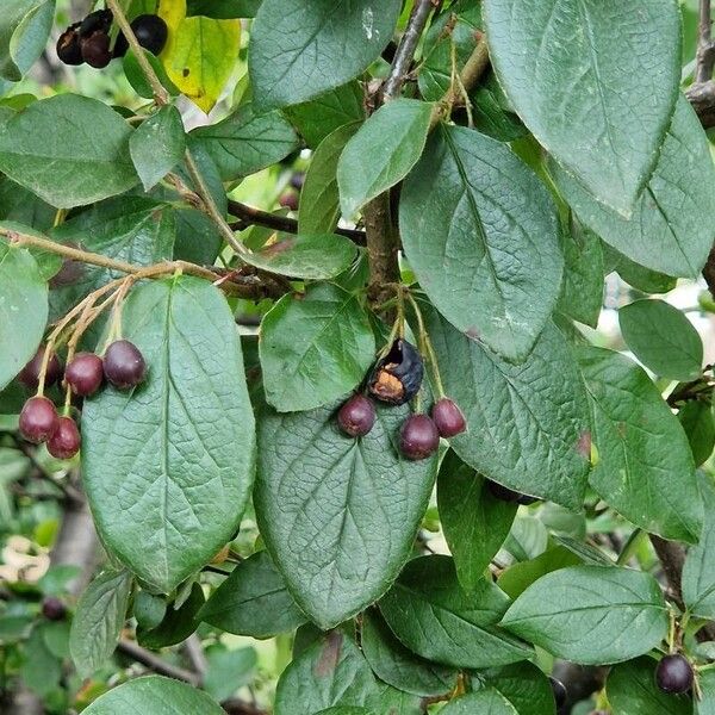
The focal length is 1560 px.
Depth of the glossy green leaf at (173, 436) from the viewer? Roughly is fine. The depth is 288 millimetres.
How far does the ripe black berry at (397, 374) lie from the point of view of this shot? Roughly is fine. Looks like 306 millimetres.
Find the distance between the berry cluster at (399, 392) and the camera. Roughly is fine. It's about 306 millimetres away.
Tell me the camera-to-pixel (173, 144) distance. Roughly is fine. 312 millimetres from the camera.
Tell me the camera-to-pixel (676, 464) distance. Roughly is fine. That's 350 millimetres.
